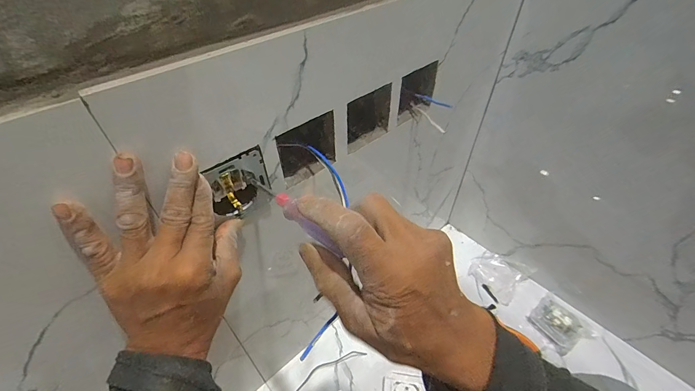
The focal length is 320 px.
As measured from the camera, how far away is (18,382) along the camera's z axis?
26.8 cm

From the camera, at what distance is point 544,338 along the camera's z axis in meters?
0.676

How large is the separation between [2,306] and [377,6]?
0.388m

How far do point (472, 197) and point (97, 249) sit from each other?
0.733 metres

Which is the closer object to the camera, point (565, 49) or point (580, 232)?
point (565, 49)

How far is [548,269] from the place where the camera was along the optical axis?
73.0cm

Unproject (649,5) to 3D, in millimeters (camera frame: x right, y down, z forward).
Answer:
(386, -244, 415)

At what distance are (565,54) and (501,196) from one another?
1.052 feet

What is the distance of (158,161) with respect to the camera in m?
0.249

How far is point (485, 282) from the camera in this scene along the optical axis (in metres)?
0.772

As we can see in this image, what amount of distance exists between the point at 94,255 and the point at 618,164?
71.9 cm

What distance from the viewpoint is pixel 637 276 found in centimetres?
59.1

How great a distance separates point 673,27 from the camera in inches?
16.63

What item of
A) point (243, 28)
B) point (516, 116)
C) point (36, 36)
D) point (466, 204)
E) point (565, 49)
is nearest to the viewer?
point (36, 36)

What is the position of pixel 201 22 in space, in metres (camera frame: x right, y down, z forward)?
(-0.103, -0.122, 0.230)

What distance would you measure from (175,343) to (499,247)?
0.750m

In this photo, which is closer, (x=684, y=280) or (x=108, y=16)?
(x=108, y=16)

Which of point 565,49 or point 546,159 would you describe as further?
point 546,159

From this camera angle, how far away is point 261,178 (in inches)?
12.74

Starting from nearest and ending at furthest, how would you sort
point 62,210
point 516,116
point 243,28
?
point 62,210
point 243,28
point 516,116

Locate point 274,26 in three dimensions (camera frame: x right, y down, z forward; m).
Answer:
(-0.060, -0.138, 0.265)

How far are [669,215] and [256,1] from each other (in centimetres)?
65.8

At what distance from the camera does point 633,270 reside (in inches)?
23.31
